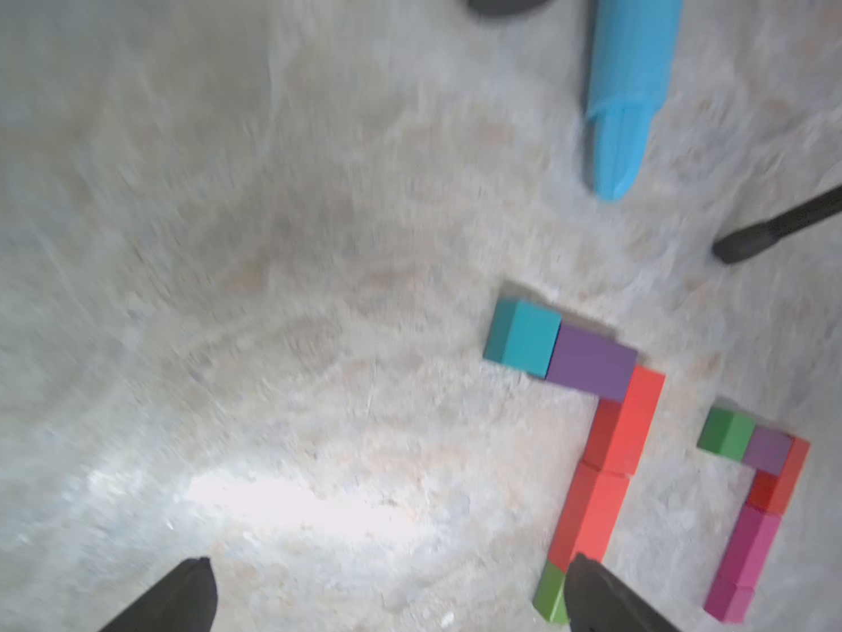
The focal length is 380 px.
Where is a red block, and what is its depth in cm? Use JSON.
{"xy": [623, 419], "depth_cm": 21.1}
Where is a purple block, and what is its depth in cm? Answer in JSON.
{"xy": [593, 365], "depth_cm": 19.5}
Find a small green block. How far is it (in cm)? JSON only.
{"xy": [551, 585], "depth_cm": 22.3}
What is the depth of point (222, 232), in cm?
13.7
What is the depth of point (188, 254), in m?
0.134
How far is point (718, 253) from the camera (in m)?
0.235
